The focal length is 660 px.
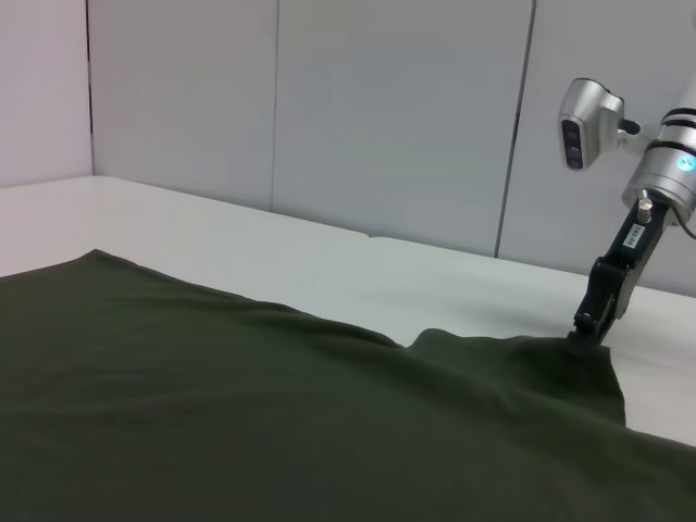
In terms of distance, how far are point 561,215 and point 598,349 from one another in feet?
1.014

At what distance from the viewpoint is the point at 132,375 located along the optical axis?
524mm

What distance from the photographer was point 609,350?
0.613m

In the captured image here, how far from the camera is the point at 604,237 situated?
2.824ft

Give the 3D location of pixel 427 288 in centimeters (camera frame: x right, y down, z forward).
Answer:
(10.3, 2.7, 78.0)

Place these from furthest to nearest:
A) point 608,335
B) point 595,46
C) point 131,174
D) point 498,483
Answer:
point 131,174 > point 595,46 > point 608,335 > point 498,483

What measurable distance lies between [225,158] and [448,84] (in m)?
0.408

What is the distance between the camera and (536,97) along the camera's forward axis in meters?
0.860

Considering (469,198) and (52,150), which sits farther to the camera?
(52,150)

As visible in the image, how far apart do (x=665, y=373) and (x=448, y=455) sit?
26.9 cm

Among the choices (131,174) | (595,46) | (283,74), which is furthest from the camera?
(131,174)

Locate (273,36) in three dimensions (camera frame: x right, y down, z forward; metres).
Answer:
(-0.103, -0.352, 1.021)

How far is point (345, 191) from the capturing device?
102.8 centimetres

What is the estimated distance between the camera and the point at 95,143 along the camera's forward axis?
1.254 m

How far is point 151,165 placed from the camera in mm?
1204

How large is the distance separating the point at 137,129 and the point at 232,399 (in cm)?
83.0

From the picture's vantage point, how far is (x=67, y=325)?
0.608 m

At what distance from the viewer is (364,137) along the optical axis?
0.989 metres

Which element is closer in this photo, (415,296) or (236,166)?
(415,296)

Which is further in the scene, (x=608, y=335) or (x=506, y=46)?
(x=506, y=46)

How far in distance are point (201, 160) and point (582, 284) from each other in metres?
0.659

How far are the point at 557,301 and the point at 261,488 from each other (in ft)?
1.579

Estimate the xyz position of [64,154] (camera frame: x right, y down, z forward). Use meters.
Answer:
(-0.497, -0.200, 1.205)
